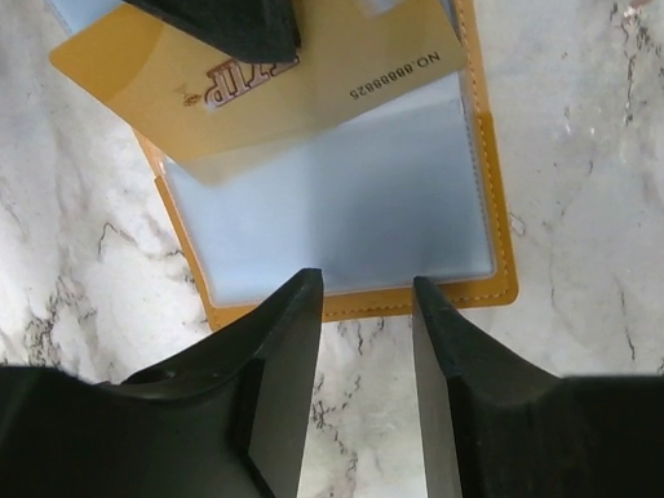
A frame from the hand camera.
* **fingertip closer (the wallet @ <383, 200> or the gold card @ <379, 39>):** The wallet.
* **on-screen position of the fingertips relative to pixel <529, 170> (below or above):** Below.
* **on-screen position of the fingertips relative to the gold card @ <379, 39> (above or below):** Below.
